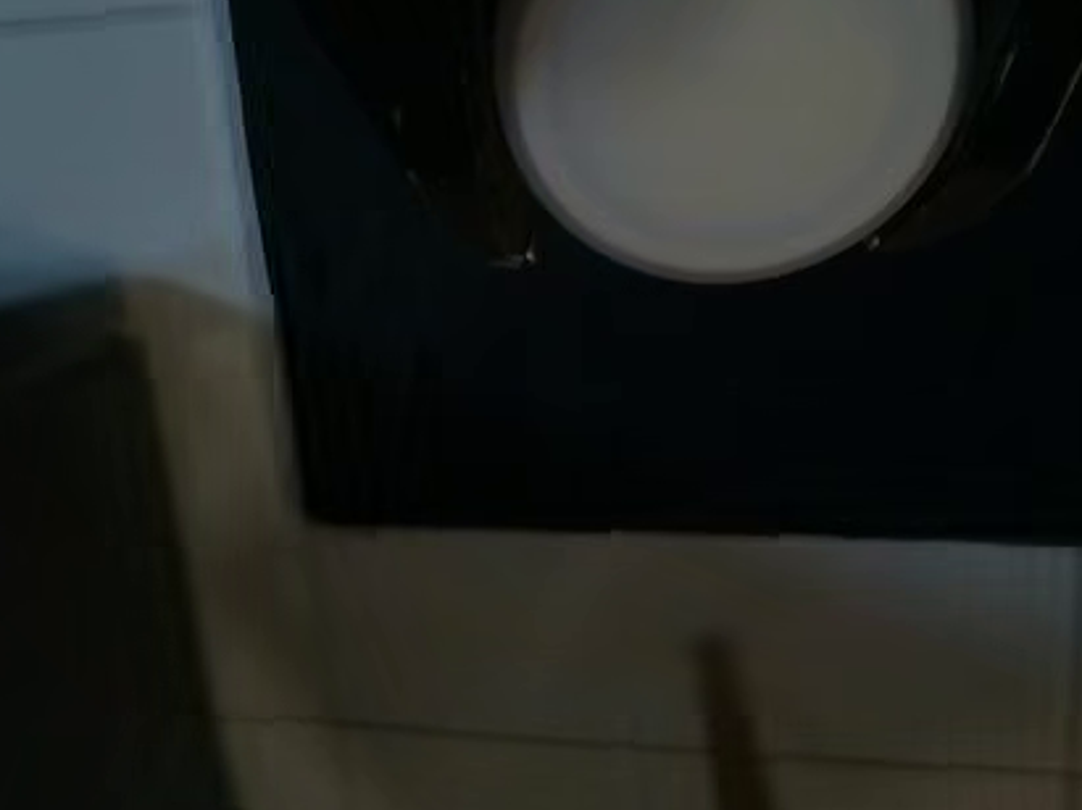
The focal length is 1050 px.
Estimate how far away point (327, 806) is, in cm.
94.9
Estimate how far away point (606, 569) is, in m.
0.840
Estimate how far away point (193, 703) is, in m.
0.937
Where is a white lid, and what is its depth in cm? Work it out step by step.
Position in the image: (743, 32)
Edge pixels: (517, 28), (957, 96)
Size in pixels = sqrt((957 - 517)**2 + (96 - 28)**2) = 445 px
Actual size ~ 3.4 cm
Distance from the camera = focal length * actual size / size in pixels = 1050 * 3.4 / 445 = 8.0 cm
